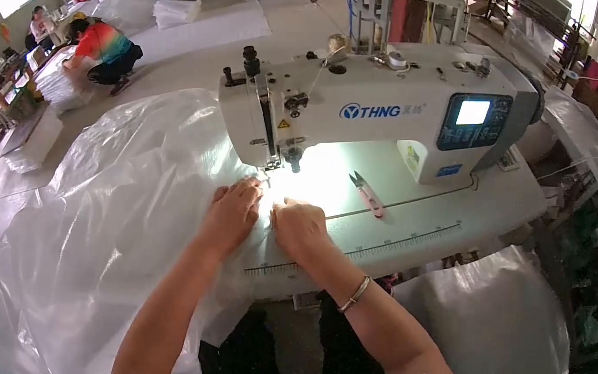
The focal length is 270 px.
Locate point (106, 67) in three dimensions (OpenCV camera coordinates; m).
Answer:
(-1.569, -1.004, 1.653)

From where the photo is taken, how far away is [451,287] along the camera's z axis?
649mm

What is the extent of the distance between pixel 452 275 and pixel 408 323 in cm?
48.0

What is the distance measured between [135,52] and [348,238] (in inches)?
91.84

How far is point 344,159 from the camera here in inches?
19.86

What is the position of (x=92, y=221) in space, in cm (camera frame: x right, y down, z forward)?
(-29.3, 5.2, 30.0)

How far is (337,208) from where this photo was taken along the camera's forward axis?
445 mm

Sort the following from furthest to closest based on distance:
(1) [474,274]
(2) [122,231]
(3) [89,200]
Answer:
(1) [474,274] → (2) [122,231] → (3) [89,200]

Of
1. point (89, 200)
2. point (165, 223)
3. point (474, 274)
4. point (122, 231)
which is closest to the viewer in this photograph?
point (89, 200)

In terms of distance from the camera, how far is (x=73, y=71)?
59.00 inches

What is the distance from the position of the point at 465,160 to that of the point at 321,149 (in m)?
0.30

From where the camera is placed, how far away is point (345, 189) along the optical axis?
464 millimetres

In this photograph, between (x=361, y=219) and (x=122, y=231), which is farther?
(x=361, y=219)

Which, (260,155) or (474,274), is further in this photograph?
(474,274)

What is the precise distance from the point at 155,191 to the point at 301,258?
0.833 ft

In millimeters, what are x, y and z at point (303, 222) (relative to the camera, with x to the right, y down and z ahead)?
(7, 50, 383)

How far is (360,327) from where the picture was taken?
1.055 feet

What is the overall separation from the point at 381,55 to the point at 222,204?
0.32m

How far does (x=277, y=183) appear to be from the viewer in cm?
47.7

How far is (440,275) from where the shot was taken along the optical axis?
0.67 m

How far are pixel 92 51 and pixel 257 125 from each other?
7.833ft

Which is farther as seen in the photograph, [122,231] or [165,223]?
[165,223]

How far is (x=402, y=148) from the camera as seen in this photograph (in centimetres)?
49.4
